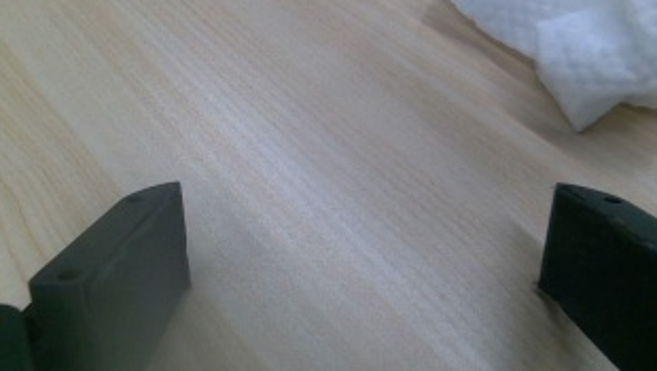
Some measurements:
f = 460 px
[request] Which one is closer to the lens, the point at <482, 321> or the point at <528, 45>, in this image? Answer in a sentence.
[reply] Comparing the point at <482, 321> with the point at <528, 45>, the nearer to the camera is the point at <482, 321>.
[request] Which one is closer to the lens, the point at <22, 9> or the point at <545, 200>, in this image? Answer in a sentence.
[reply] Comparing the point at <22, 9> with the point at <545, 200>, the nearer to the camera is the point at <545, 200>.
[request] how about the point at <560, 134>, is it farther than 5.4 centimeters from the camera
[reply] yes
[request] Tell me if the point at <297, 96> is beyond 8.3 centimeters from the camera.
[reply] yes
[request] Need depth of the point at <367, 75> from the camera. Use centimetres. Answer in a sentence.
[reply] The image puts the point at <367, 75> at a depth of 13.0 centimeters.
